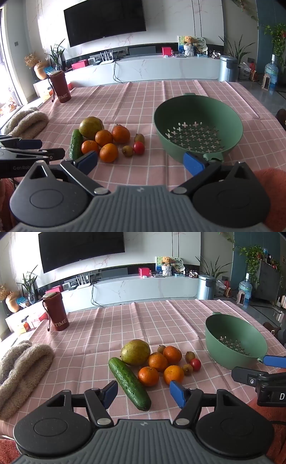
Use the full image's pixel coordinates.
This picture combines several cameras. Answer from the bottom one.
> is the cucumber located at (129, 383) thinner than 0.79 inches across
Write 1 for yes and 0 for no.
0
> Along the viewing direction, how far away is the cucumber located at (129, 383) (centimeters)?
24.6
